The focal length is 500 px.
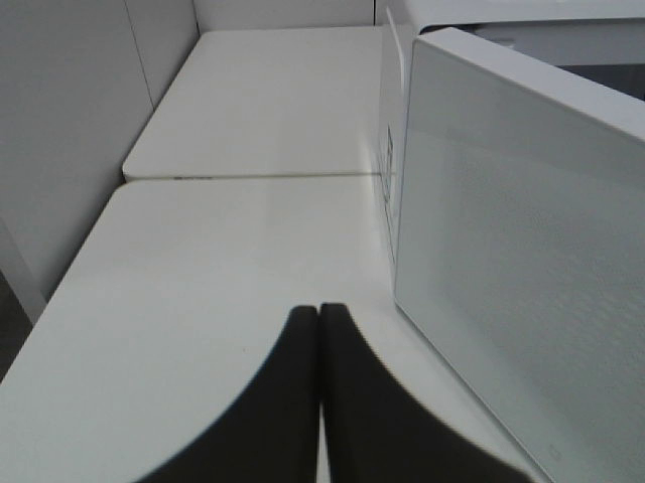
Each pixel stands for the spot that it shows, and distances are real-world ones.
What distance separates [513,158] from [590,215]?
0.165 feet

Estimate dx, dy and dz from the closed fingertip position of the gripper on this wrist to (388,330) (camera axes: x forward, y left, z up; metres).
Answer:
(0.325, -0.061, -0.068)

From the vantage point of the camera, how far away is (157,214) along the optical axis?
59.9cm

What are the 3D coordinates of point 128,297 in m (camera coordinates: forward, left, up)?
(0.493, 0.189, -0.077)

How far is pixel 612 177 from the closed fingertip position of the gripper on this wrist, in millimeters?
171

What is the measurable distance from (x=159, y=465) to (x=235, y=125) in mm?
522

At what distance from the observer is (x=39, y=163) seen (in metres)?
0.512

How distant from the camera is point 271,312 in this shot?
46.8 centimetres

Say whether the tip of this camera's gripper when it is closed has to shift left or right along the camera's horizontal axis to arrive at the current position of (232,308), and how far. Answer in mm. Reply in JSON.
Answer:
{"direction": "left", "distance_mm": 84}

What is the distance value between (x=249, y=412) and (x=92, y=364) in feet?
1.354

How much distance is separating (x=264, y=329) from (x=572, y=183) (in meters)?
0.296

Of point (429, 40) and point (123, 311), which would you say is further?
point (123, 311)

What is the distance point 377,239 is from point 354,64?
0.502m

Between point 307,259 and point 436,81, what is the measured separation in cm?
26.7

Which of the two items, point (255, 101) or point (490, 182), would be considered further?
point (255, 101)

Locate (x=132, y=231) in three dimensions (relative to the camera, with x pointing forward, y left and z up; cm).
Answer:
(57.5, 21.6, -1.4)

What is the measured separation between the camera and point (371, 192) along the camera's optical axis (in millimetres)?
613

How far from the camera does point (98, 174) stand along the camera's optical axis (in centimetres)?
63.1

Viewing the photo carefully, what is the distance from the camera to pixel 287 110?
2.632 feet

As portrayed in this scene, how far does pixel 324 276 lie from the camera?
0.503 meters

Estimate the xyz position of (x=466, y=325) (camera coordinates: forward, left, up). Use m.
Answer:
(0.364, -0.106, -0.077)

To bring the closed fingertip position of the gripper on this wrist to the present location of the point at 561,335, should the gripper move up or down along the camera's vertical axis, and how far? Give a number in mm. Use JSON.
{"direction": "down", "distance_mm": 33}

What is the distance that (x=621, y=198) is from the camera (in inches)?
8.69

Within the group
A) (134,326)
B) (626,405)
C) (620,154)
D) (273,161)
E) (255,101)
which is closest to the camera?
(620,154)

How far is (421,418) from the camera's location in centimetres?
7.3

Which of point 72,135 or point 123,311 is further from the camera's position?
point 72,135

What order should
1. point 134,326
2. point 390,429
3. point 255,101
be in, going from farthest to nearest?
point 255,101 → point 134,326 → point 390,429
